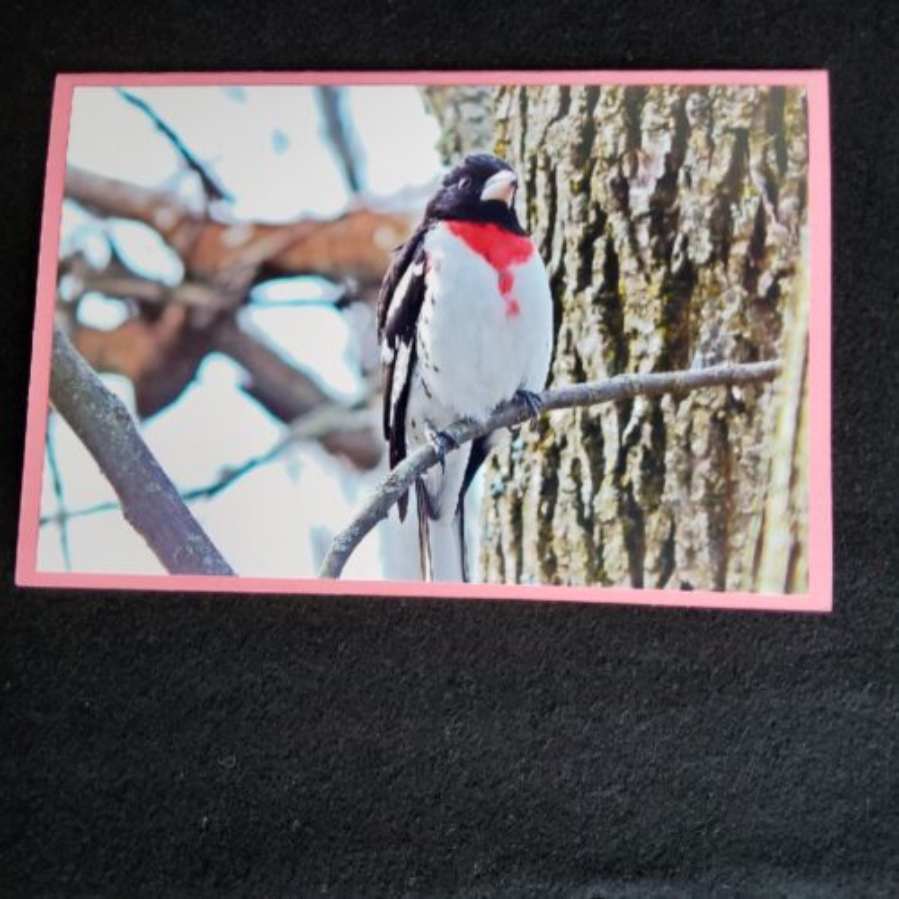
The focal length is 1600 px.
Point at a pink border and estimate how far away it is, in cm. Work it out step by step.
Location: (448, 588)
Opposite edges: (31, 365), (829, 380)
Apparent size = sqrt((829 - 31)**2 + (380 - 365)**2) = 798 px
Real size ~ 17.0 cm
Distance = focal length * real size / apparent size = 1600 * 17.0 / 798 = 34.1 cm
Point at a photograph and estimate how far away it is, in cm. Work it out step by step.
Location: (434, 338)
Opposite edges: (38, 338), (829, 338)
Apparent size = 829 - 38 = 791 px
Real size ~ 16.8 cm
Distance = focal length * real size / apparent size = 1600 * 16.8 / 791 = 34.0 cm
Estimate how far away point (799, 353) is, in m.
0.34
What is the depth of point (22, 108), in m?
0.36
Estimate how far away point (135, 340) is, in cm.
34.6
